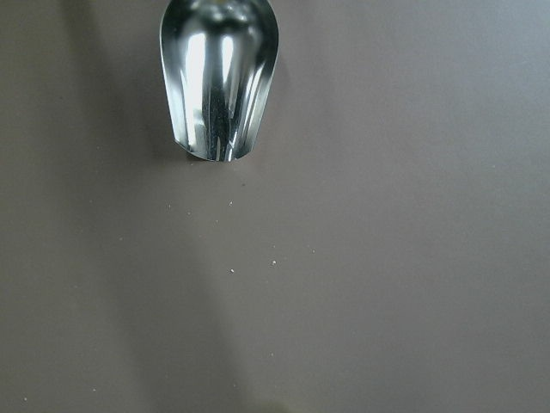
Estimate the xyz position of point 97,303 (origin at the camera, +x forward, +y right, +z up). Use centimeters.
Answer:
(36.8, -16.5, -9.1)

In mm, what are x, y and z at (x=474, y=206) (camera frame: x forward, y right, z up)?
(367, 183, -2)

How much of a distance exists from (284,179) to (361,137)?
0.079m

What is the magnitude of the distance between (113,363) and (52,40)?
0.983 ft

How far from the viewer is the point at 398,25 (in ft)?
1.172

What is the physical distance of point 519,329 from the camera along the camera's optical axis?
1.222ft

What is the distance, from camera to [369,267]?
1.209ft

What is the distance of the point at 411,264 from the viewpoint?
369 millimetres

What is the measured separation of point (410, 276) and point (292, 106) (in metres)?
0.191

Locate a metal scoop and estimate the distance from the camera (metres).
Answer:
[220,77], 0.334 metres

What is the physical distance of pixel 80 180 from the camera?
1.188 ft

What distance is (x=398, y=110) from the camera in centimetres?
36.1

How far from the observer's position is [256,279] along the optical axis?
36.8 cm

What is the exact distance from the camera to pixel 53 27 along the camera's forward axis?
355mm

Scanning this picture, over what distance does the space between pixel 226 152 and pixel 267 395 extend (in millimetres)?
229
